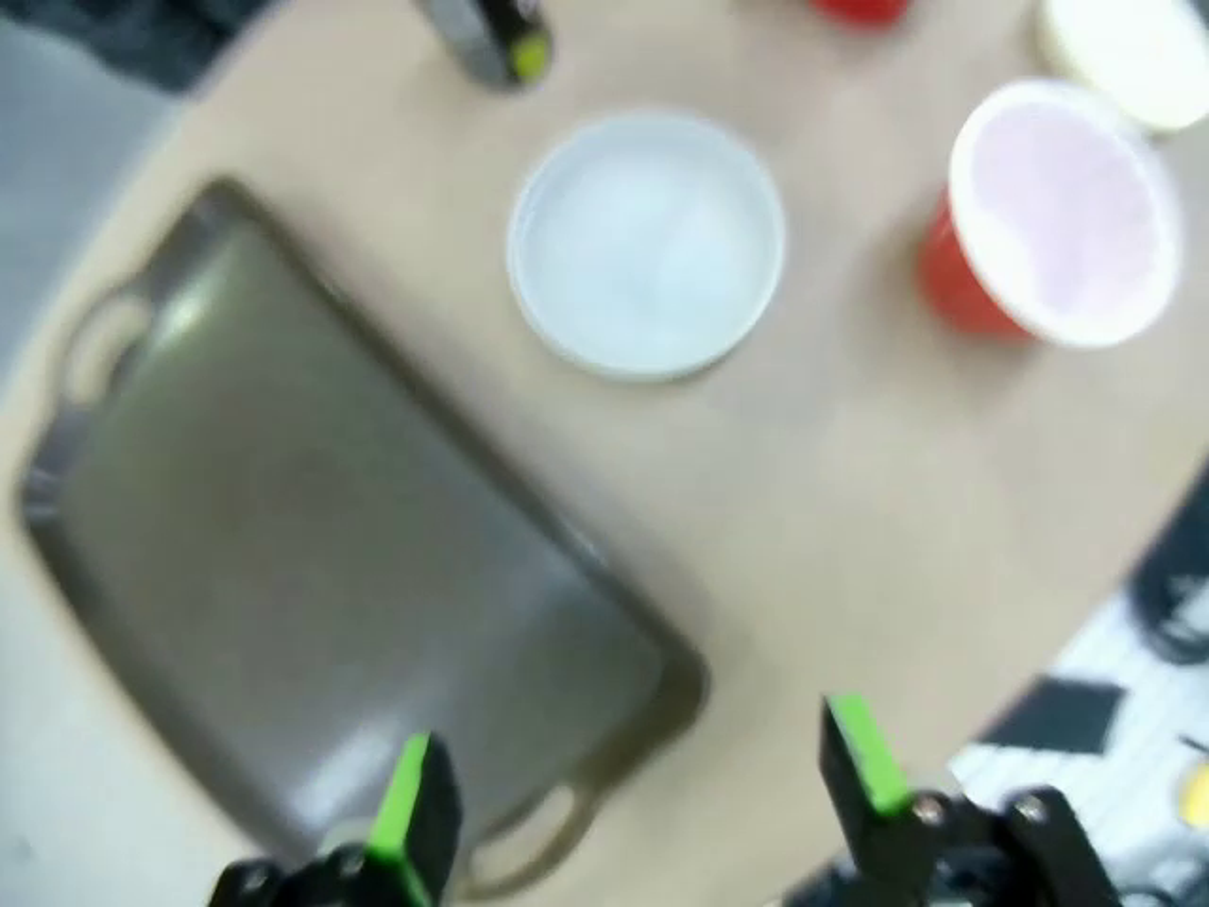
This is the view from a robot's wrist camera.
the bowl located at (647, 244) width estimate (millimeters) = 125
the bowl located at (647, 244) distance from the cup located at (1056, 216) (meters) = 0.175
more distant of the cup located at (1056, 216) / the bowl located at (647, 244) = bowl
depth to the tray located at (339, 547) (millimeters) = 317
